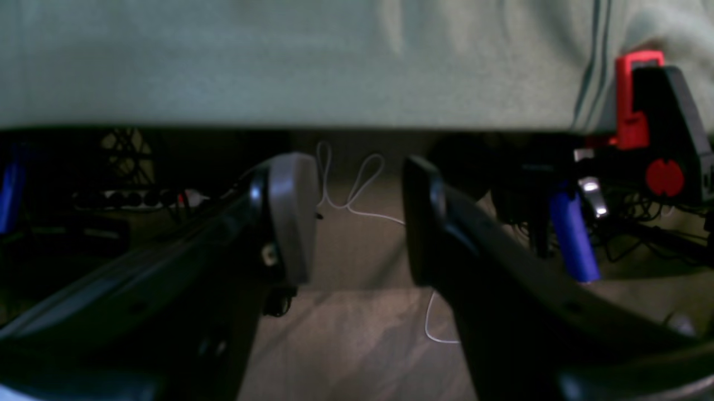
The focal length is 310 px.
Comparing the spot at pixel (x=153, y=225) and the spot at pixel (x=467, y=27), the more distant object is the spot at pixel (x=153, y=225).
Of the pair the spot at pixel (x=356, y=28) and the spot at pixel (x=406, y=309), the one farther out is the spot at pixel (x=406, y=309).
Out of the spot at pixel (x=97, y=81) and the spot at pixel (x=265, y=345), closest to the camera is the spot at pixel (x=97, y=81).
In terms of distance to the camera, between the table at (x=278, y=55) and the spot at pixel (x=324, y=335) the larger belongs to the spot at pixel (x=324, y=335).
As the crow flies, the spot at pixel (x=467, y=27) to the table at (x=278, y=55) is 10.4 cm.
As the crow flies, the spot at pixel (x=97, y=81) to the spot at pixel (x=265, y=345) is 103.6 cm.
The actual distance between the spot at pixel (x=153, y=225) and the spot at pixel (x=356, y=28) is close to 94.6 cm.
